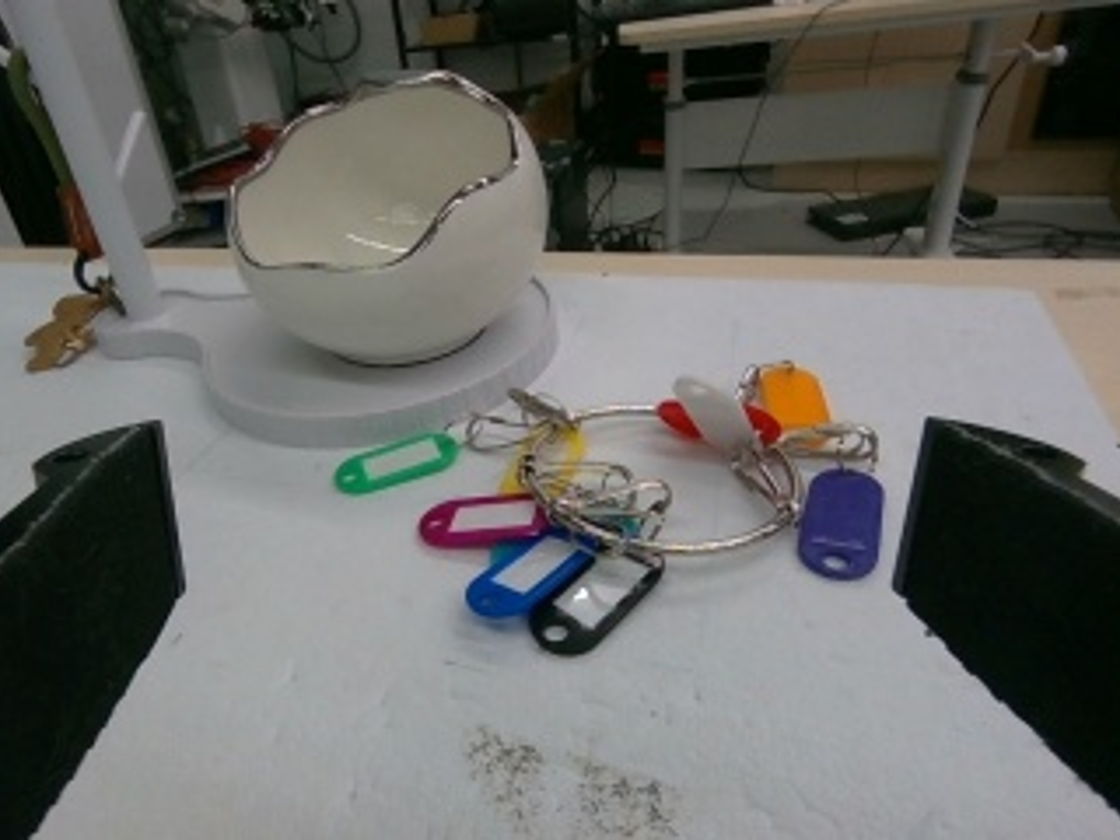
Prompt: gripper aperture needed for the bowl, in cm? No need to be exact.
Response: Roughly 12 cm.

Prompt: Compute the depth of the bowl in camera coordinates. Answer in cm. No need to be exact.
Response: It's 37 cm away.

Prompt: camera to the blue tag near (845,498) distance pls
Answer in cm. No need to be exact.
Response: It's 23 cm away.

